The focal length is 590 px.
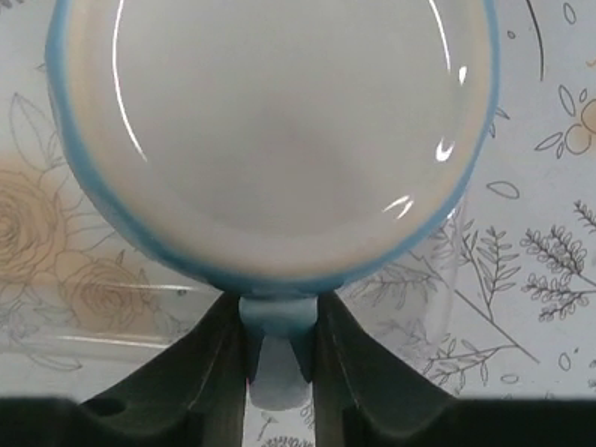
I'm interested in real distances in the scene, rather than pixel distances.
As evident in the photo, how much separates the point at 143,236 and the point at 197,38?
37 millimetres

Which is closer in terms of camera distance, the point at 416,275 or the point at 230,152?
the point at 230,152

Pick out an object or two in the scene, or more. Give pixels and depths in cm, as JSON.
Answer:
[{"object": "blue-rimmed mug", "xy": [279, 80], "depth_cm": 10.7}]

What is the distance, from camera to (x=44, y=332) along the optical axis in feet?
0.672

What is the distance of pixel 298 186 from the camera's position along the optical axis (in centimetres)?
10.8

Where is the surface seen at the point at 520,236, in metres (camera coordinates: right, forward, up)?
(0.076, 0.204, -0.004)

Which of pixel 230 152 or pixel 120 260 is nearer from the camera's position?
pixel 230 152

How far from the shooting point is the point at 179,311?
8.07 inches

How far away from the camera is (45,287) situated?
201mm

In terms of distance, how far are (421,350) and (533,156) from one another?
7.7cm

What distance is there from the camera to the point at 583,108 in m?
0.195

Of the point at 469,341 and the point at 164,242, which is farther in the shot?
the point at 469,341

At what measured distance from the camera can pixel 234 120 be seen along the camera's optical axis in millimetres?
106

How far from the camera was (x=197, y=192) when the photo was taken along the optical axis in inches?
4.17

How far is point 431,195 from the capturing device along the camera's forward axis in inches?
4.34

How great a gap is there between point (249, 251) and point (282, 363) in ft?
0.114

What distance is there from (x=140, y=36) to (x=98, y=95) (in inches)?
0.51

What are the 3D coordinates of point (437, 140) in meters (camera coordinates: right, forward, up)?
(0.026, 0.110, 0.015)
